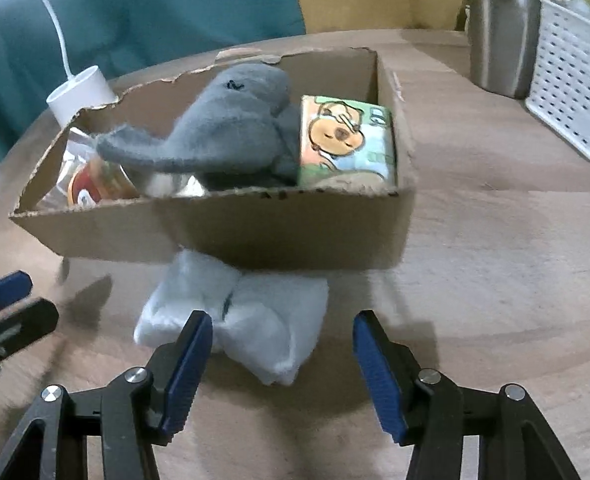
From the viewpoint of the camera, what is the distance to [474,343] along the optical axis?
123 mm

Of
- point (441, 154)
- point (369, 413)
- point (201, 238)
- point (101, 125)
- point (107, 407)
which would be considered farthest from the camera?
point (101, 125)

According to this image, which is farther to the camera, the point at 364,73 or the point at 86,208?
the point at 364,73

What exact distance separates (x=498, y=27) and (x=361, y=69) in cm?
15.9

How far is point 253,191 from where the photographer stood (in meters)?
0.108

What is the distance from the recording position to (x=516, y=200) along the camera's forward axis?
162 millimetres

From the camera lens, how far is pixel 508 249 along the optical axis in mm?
146

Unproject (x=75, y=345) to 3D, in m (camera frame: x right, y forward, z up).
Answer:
(-0.144, 0.157, -0.071)

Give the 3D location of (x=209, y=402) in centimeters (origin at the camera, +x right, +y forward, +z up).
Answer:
(-4.1, 13.0, -7.9)

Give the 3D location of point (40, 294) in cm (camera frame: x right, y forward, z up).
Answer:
(-20.9, 18.7, -4.6)

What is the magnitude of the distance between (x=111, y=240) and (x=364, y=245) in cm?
14.1

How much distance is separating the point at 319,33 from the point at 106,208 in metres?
0.416

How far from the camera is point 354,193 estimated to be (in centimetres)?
10.3

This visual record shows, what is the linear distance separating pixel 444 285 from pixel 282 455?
0.370 feet

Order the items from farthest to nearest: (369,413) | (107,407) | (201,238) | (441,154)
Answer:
(441,154)
(201,238)
(369,413)
(107,407)

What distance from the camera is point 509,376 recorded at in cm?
10.9

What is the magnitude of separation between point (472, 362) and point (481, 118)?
0.668ft

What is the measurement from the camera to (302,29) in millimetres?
391

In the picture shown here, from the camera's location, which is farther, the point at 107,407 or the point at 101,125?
the point at 101,125

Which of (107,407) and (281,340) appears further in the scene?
(281,340)

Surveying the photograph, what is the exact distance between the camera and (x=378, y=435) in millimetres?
110

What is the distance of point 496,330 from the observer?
0.124 m

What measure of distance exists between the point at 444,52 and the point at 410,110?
169mm
